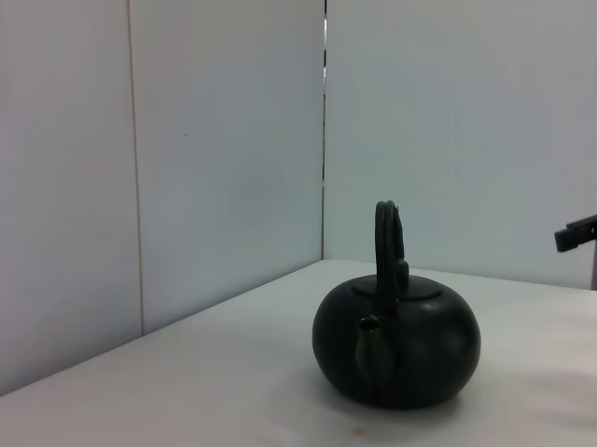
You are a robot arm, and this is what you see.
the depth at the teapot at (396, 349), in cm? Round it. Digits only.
41

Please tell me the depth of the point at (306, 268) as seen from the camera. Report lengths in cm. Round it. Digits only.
90

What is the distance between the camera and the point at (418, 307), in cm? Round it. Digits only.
42

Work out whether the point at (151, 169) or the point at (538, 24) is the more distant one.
point at (538, 24)

